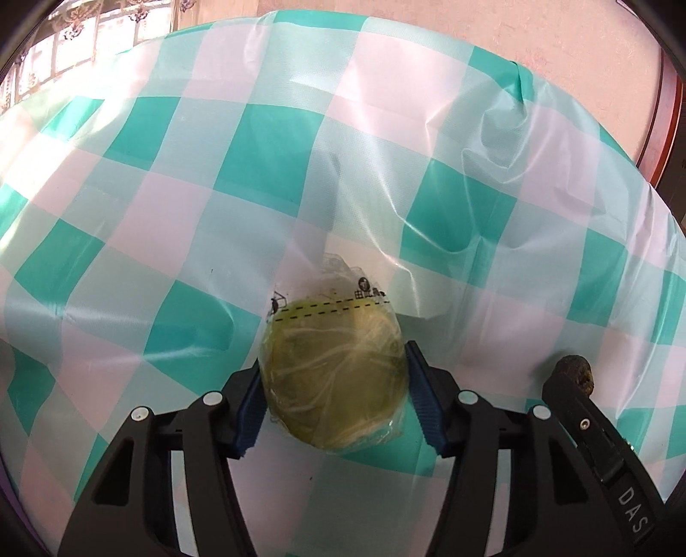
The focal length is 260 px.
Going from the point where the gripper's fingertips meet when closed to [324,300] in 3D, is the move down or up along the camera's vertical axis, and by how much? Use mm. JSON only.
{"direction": "up", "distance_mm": 27}

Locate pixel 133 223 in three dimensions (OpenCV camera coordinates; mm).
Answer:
(-135, -38, 129)

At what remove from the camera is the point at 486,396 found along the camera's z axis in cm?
13.3

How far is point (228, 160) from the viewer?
0.399 ft

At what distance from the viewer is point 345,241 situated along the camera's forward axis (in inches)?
4.94

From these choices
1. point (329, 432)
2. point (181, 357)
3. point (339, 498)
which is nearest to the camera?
point (329, 432)

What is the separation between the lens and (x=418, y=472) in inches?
4.63

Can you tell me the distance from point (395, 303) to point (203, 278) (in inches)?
4.22

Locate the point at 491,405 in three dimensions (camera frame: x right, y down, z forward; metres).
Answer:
(0.047, 0.039, 0.067)

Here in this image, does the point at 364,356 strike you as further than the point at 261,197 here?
No

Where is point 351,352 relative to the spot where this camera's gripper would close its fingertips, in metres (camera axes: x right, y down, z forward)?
(0.004, -0.009, -0.038)

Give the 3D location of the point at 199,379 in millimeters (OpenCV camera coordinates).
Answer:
(-80, 55, 126)

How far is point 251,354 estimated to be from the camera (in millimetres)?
136

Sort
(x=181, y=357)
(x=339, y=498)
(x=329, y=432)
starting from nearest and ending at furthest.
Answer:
(x=329, y=432), (x=339, y=498), (x=181, y=357)

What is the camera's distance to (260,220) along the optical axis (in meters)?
0.132

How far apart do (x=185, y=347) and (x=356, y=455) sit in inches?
4.43

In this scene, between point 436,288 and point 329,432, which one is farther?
point 436,288

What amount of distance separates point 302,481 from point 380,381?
0.077 metres

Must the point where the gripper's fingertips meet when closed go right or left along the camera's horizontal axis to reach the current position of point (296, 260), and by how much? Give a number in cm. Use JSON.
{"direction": "left", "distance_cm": 2.3}

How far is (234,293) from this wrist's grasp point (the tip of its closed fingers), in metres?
0.065

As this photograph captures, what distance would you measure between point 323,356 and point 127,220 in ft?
0.508

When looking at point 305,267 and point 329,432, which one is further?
point 305,267

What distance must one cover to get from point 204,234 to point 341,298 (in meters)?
0.089

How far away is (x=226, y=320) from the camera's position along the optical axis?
0.137 meters

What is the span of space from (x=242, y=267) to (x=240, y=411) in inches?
3.34

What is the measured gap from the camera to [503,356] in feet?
0.429

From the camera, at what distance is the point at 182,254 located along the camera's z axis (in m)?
0.134
